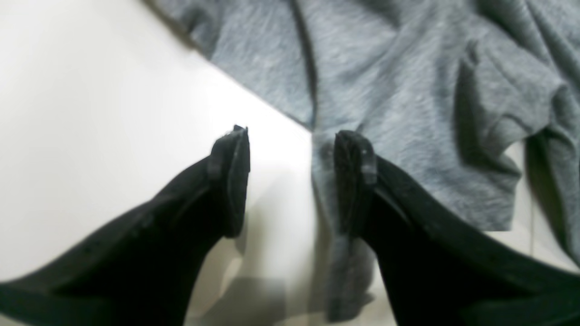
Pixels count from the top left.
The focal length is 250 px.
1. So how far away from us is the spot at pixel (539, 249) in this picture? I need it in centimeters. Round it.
Roughly 16 centimeters.
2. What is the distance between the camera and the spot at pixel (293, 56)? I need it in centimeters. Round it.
Roughly 14 centimeters.
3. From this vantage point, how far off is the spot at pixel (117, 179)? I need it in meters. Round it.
Roughly 0.14 meters.
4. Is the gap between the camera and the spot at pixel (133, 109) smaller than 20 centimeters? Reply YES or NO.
YES.
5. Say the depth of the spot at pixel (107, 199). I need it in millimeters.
Roughly 138 millimeters.
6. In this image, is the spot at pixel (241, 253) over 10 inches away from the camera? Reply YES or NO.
NO.
